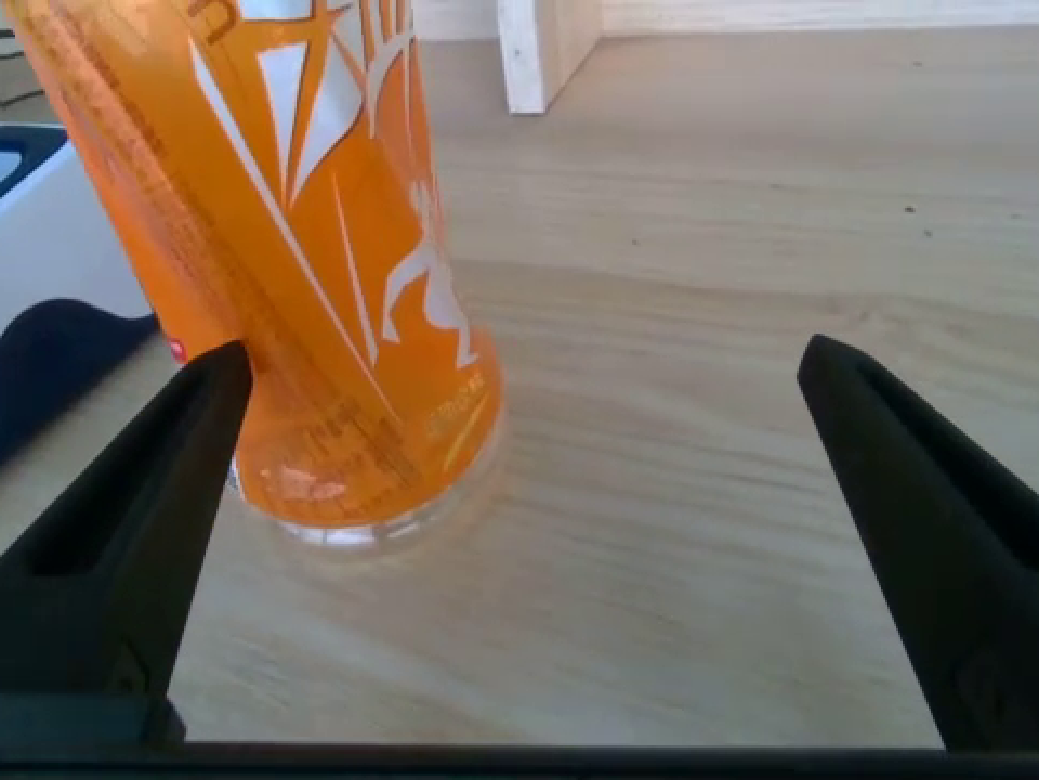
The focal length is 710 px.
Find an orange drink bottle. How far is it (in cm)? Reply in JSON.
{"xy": [239, 105], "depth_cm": 9.6}
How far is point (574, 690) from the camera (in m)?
0.135
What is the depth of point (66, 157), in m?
0.204
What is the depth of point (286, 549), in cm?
16.9
